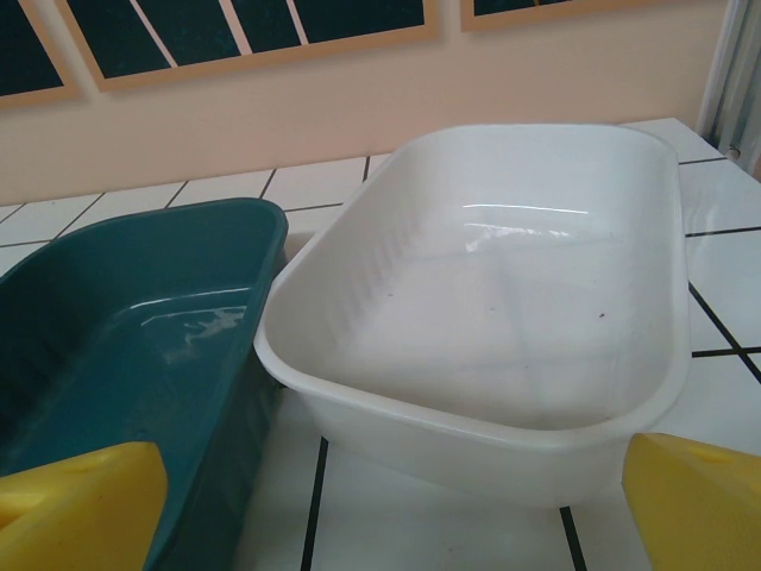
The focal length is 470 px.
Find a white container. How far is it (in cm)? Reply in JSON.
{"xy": [500, 322], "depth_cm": 26.4}
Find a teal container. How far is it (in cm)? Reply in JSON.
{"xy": [120, 345], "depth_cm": 29.5}
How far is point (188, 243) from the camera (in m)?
0.304
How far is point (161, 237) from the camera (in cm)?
30.0
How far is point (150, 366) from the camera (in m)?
0.271
